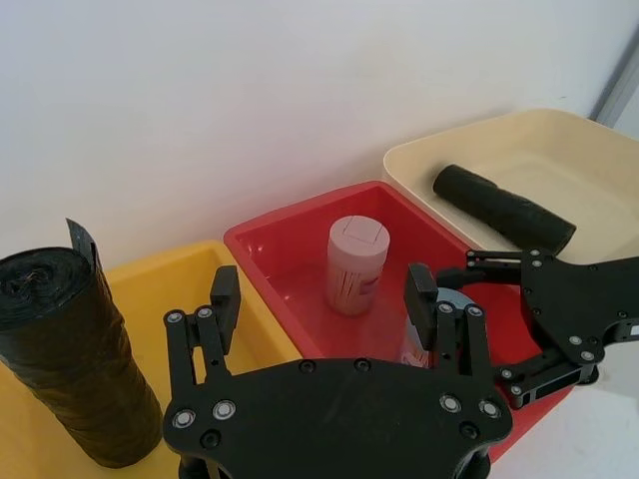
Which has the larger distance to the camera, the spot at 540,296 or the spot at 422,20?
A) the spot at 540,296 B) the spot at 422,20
B
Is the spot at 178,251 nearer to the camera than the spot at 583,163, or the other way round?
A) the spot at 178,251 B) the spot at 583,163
A
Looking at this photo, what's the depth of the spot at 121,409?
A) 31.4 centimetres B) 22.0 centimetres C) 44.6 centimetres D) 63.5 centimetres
B
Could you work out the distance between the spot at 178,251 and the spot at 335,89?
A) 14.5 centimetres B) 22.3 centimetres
B
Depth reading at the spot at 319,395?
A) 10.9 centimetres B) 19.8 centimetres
A
